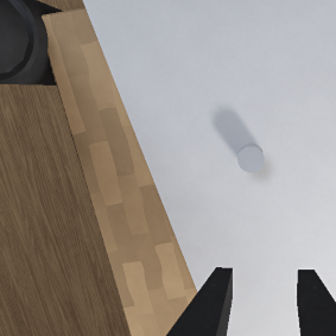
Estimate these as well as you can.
Estimate how far from the lens the surface at (260, 180) is. Answer: 17.2 in
Would the cylinder located at (250, 158) be more than 7 in from the camera in this shot? Answer: Yes
Estimate depth: the surface at (254, 303). Answer: 18.3 in
the surface at (267, 203) further than 40 in from cam Answer: No
distance camera the surface at (151, 18) Answer: 17.0 in
How far is the surface at (216, 13) from me, looking through this camera? Answer: 16.5 in
Report the depth value at the surface at (166, 195). Answer: 18.2 in
